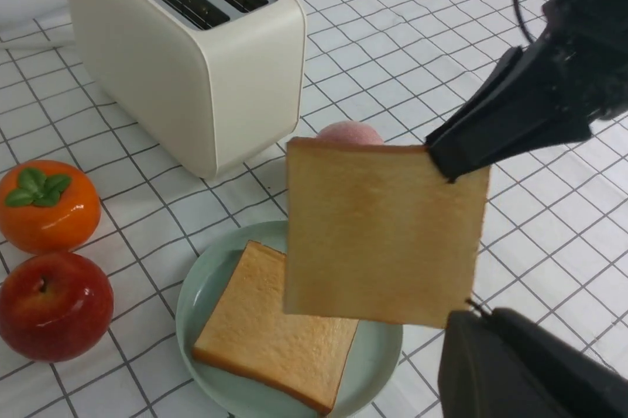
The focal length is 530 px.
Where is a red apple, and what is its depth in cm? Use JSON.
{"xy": [54, 300], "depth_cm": 36.2}
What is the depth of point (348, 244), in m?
0.311
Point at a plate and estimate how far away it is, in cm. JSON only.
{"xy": [249, 399], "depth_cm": 39.8}
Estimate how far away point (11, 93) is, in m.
0.577
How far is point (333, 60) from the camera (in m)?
0.685
